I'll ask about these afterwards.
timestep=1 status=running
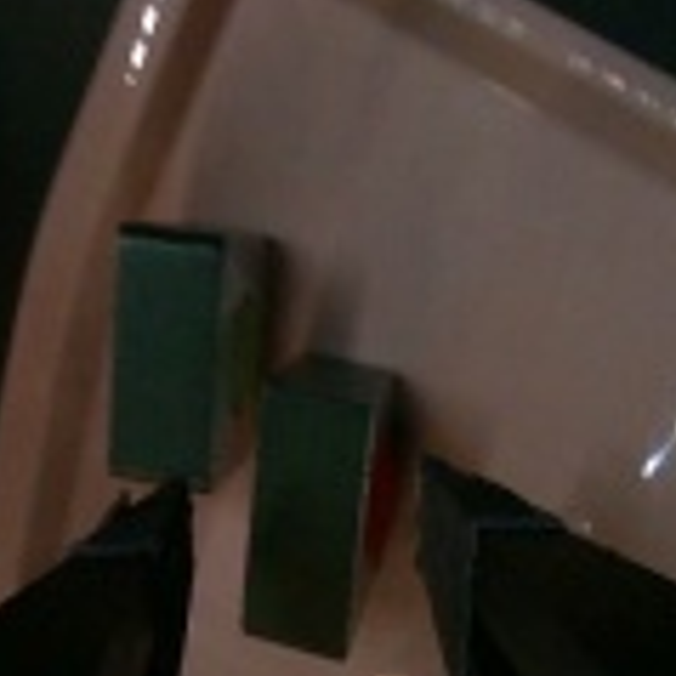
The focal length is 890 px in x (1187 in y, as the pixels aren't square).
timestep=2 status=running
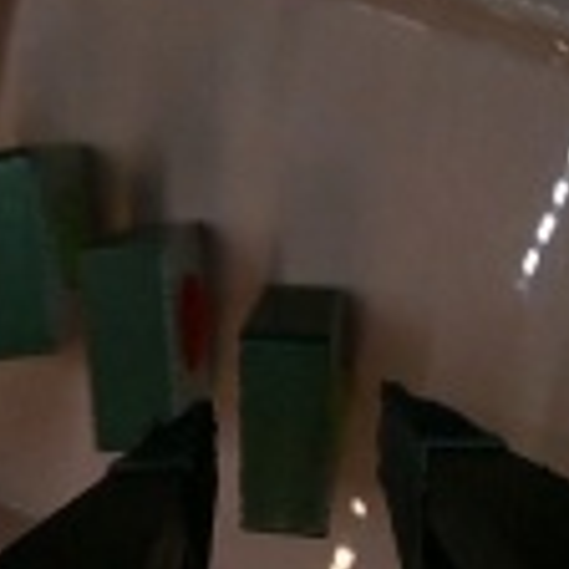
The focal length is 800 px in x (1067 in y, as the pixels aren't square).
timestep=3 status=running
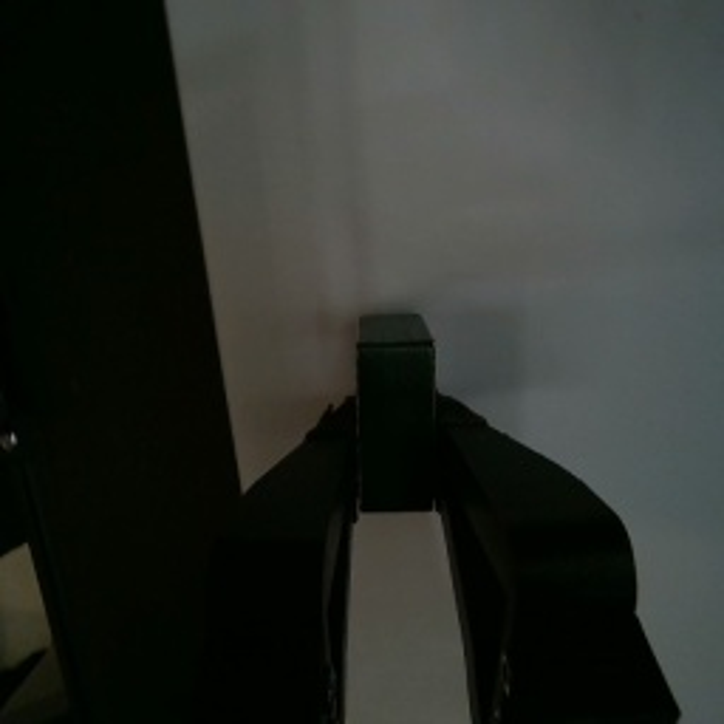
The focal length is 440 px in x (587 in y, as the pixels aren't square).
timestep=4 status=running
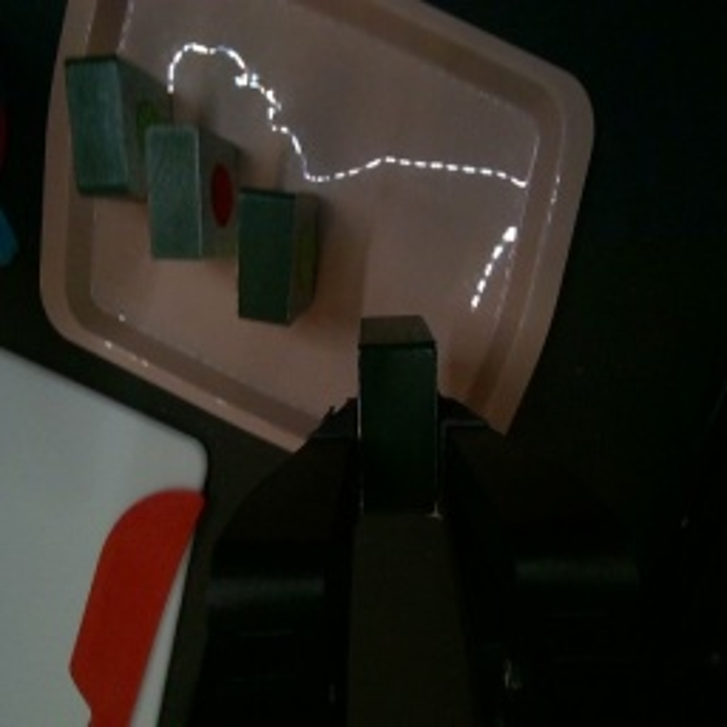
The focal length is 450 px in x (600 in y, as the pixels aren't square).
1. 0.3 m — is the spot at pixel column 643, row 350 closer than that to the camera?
yes
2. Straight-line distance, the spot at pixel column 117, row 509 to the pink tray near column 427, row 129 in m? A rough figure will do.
0.21 m
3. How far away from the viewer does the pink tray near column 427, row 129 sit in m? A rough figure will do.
0.19 m
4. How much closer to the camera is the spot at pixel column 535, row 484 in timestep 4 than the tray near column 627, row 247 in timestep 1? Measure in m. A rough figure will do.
0.12 m
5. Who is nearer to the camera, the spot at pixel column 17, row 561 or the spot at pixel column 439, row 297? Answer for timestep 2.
the spot at pixel column 17, row 561
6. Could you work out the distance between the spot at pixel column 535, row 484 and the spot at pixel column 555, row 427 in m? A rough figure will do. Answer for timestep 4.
0.12 m
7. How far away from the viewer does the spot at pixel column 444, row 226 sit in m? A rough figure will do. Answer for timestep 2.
0.23 m
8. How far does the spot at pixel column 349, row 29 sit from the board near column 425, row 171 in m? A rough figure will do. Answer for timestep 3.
0.04 m
